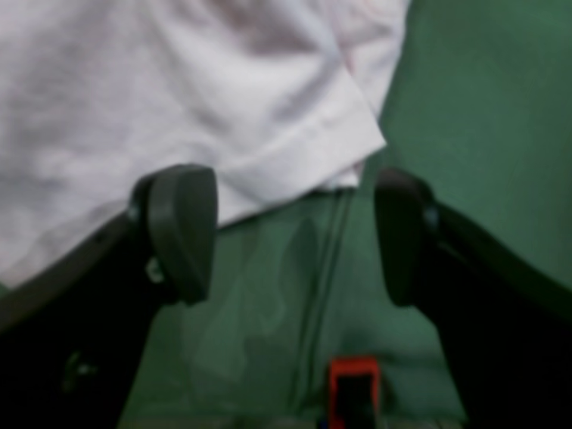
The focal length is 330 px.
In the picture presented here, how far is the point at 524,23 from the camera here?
0.490ft

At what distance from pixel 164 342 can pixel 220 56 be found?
0.149 meters

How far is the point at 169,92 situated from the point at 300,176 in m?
0.070

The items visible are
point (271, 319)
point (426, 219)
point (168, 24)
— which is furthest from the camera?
point (271, 319)

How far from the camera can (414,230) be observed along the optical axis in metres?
0.080

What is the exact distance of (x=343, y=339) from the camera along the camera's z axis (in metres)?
0.184

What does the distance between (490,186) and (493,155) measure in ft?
0.053

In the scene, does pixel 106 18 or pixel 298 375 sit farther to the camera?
pixel 298 375

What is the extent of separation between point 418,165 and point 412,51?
0.177 feet

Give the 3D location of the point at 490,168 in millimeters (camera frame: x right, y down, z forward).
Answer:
(105, -23, 165)

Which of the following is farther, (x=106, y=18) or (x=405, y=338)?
(x=405, y=338)

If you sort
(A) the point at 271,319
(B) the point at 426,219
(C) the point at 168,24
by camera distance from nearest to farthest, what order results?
(B) the point at 426,219 < (C) the point at 168,24 < (A) the point at 271,319

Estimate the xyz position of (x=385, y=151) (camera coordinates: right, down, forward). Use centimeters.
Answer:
(4.9, -3.1, 16.1)

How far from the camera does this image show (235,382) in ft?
0.622

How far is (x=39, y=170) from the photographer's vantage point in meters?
0.156

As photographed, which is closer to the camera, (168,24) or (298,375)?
(168,24)

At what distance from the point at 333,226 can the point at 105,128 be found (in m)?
0.118

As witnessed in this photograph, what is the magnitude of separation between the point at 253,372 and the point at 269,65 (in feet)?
0.534

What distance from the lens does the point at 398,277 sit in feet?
0.299

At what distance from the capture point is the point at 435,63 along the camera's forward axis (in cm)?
15.2

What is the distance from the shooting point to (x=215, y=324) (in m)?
0.180

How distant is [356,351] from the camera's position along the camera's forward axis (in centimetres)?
18.6

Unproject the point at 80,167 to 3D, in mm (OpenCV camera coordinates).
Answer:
(-97, -22, 156)
